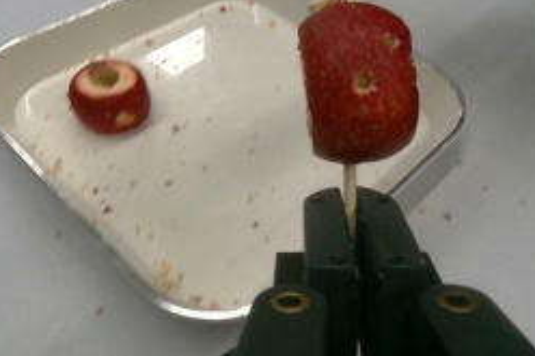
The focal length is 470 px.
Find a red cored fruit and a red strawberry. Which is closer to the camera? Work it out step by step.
Red cored fruit: at (108, 89), depth: about 17.1 cm
Red strawberry: at (352, 33), depth: about 8.0 cm
Depths: 8.0 < 17.1
Closer: red strawberry
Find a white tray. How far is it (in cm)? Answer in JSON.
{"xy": [188, 188], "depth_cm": 16.9}
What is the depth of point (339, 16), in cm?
8.1
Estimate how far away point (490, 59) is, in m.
0.242
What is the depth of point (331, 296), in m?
0.077
